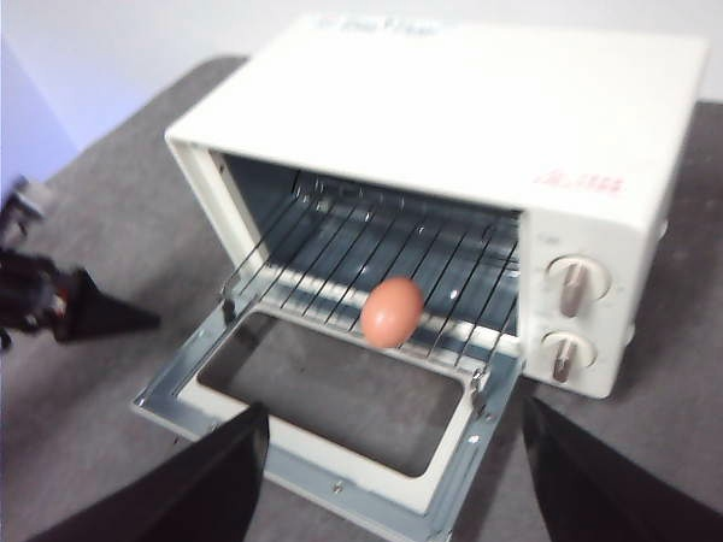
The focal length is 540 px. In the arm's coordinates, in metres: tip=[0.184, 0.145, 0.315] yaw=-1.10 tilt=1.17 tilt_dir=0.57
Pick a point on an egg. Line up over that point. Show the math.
Egg: pixel (392, 311)
Spot straight below the gripper: below the picture
Gap right in the picture ≈ -0.044 m
Gap up in the picture ≈ 0.209 m
Picture right, in the arm's axes = (cos(yaw), sin(yaw)) = (cos(-1.10), sin(-1.10)) = (0.454, -0.891)
Picture up, in the arm's axes = (-sin(yaw), cos(yaw)) = (0.891, 0.454)
Move = gap right × picture right + gap up × picture up = -0.044 × (0.454, -0.891) + 0.209 × (0.891, 0.454) = (0.166, 0.134) m
Goal = tip + move = (0.184, 0.145) + (0.166, 0.134) = (0.350, 0.279) m
Distance to move = √(0.166² + 0.134²) = 0.213 m
Lined up to begin with (within 0.02 m)? 0.213 ≥ 0.02, so no
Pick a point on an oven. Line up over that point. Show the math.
Oven: pixel (482, 109)
Spot straight below the gripper: below the picture
Gap right in the picture ≈ 0.041 m
Gap up in the picture ≈ 0.292 m
Picture right, in the arm's axes = (cos(yaw), sin(yaw)) = (cos(-1.10), sin(-1.10)) = (0.454, -0.891)
Picture up, in the arm's axes = (-sin(yaw), cos(yaw)) = (0.891, 0.454)
Move = gap right × picture right + gap up × picture up = 0.041 × (0.454, -0.891) + 0.292 × (0.891, 0.454) = (0.279, 0.096) m
Goal = tip + move = (0.184, 0.145) + (0.279, 0.096) = (0.463, 0.241) m
Distance to move = √(0.279² + 0.096²) = 0.295 m
Lined up to begin with (within 0.02 m)? 0.295 ≥ 0.02, so no
